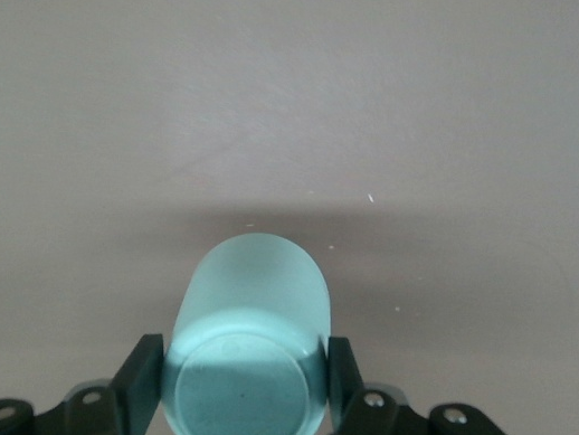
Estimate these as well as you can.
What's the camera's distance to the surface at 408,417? ~11.6 centimeters
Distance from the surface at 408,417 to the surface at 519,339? ~23.1 centimeters
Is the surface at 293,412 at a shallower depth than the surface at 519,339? yep
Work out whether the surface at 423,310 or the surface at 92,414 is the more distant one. the surface at 423,310
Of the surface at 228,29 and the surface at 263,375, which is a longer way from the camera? the surface at 228,29
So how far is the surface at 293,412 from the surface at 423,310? ~18.7 centimeters
